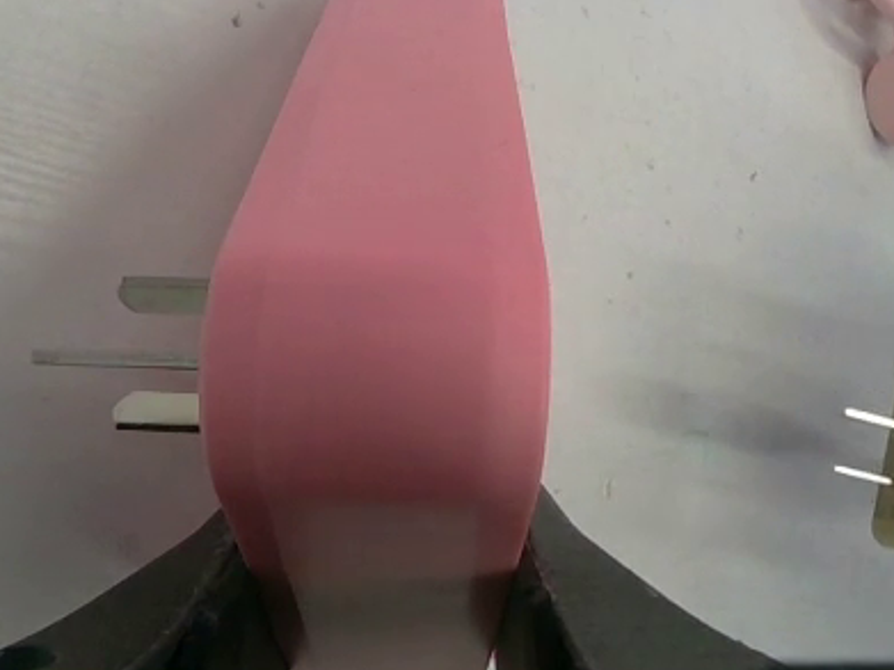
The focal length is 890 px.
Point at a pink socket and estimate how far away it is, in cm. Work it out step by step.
Position in the image: (380, 321)
Edge pixels: (202, 348), (549, 348)
Size in pixels = 549 - 202 = 347 px
Physical size ≈ 3.0 cm
Depth = focal length × physical size / size in pixels = 890 × 3.0 / 347 = 7.7 cm
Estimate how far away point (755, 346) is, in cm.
26.8
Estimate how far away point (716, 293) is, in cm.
25.8
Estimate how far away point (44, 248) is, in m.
0.155
